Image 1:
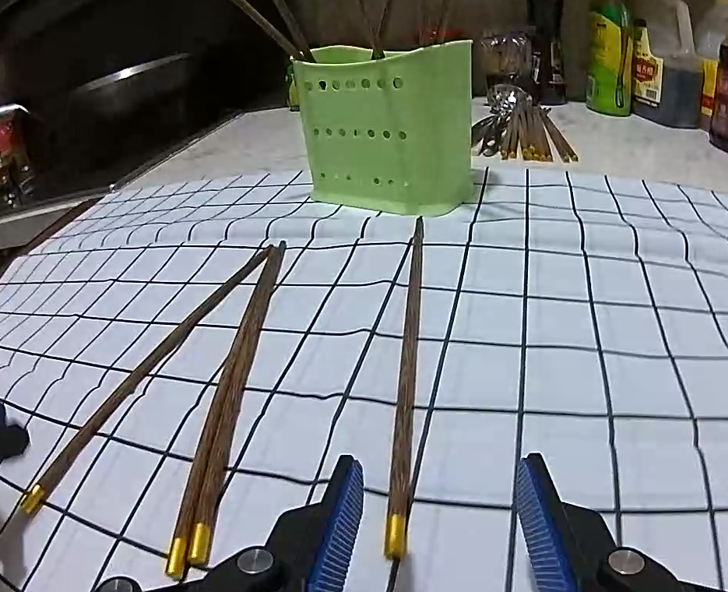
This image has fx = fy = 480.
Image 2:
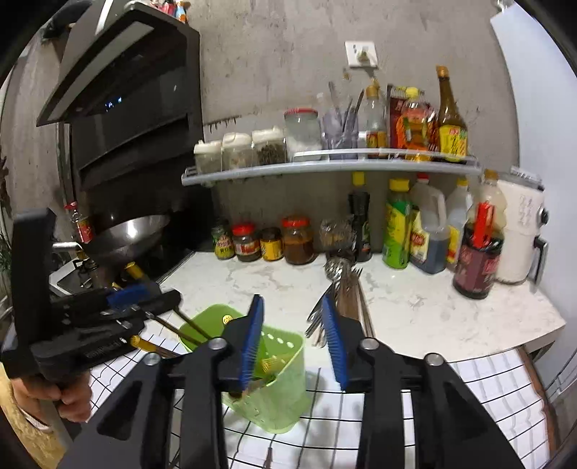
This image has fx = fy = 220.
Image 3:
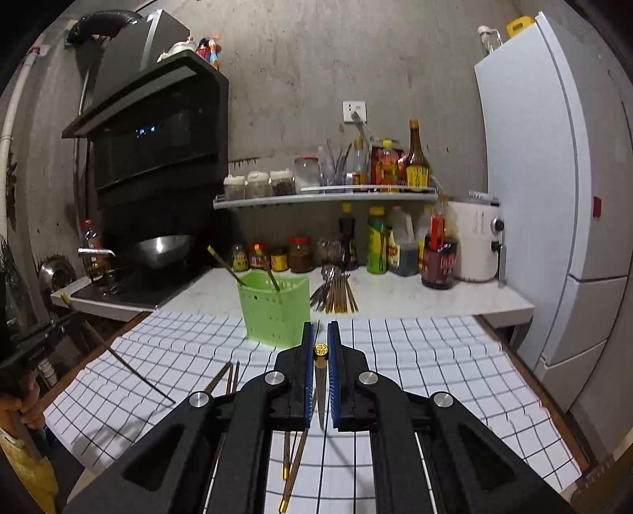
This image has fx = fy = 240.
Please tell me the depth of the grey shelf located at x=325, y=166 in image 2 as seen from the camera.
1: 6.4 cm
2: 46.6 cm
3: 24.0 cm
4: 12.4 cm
2
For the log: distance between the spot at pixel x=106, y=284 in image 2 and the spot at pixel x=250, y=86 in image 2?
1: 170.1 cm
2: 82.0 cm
2
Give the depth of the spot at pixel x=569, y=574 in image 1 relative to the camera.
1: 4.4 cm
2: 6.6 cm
2
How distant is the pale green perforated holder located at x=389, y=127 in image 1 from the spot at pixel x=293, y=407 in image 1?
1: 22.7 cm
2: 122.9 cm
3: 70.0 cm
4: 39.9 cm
1
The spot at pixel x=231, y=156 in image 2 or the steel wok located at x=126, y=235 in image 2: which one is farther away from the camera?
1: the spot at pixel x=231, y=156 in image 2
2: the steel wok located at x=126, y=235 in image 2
2
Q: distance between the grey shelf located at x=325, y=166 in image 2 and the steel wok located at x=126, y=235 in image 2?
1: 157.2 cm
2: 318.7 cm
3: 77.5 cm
3
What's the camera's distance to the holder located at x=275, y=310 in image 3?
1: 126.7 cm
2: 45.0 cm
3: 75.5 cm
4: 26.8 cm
2
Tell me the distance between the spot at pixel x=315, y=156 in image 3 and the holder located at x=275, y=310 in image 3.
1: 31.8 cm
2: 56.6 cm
2
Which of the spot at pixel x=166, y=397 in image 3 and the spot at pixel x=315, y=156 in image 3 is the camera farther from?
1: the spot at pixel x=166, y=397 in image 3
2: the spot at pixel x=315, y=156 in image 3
2
